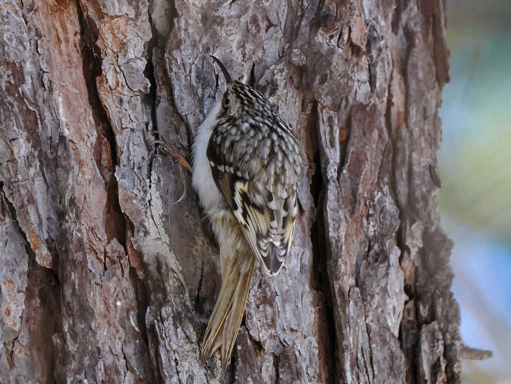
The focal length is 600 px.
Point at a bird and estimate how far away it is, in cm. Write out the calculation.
Pixel: (245, 199)
Edge pixels: (225, 370), (250, 86)
Size in the image = sqrt((250 - 225)**2 + (370 - 86)**2) = 285 px
Actual size ~ 11.8 cm
Distance = focal length * actual size / size in the image = 600 * 11.8 / 285 = 24.8 cm
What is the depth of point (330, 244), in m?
0.24
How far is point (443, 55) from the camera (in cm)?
25.3
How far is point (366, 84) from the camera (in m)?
0.24
